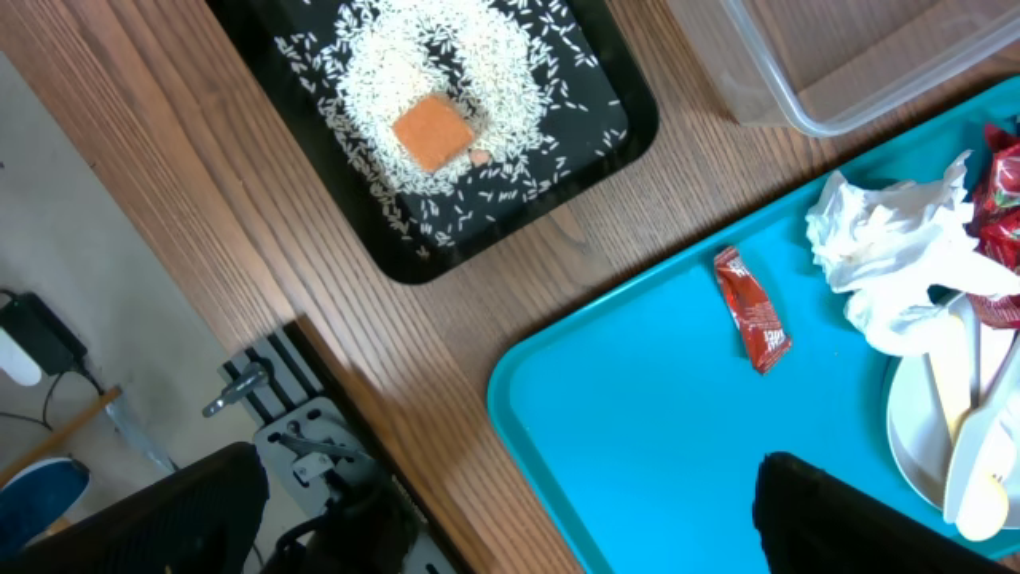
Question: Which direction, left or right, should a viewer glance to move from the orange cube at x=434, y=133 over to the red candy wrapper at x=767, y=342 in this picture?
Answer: right

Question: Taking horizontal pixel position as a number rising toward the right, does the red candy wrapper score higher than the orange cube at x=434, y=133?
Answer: yes

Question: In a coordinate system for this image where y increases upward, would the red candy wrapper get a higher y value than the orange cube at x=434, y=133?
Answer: no

